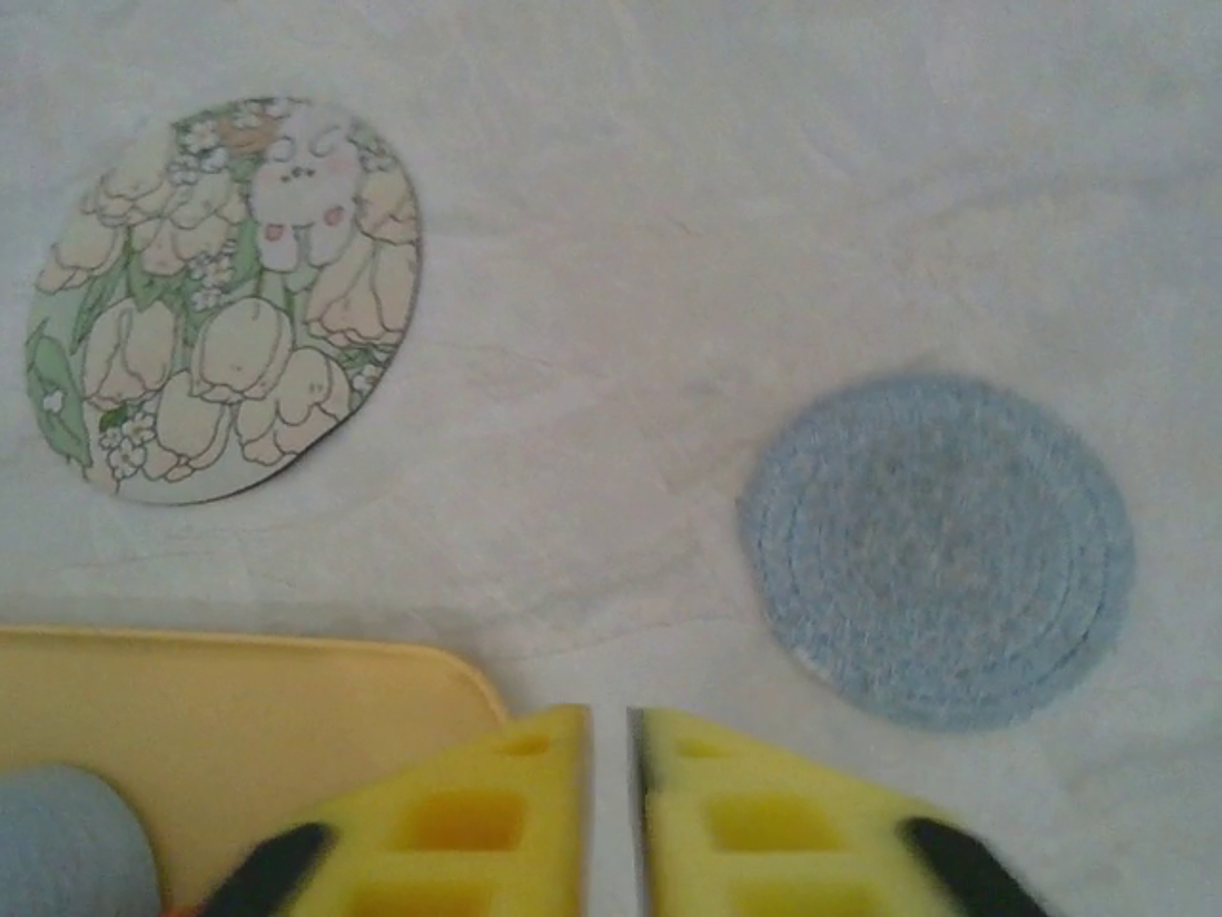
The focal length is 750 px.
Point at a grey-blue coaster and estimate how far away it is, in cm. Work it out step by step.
Location: (934, 547)
Endpoints: (788, 424), (1088, 670)
Size in pixels = sqrt((1088 - 788)^2 + (670 - 424)^2) = 388 px
Physical size ≈ 10.8 cm
Depth = focal length * physical size / size in pixels = 750 * 10.8 / 388 = 20.9 cm
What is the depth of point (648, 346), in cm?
25.8
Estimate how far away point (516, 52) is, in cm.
30.1
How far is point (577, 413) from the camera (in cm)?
25.7
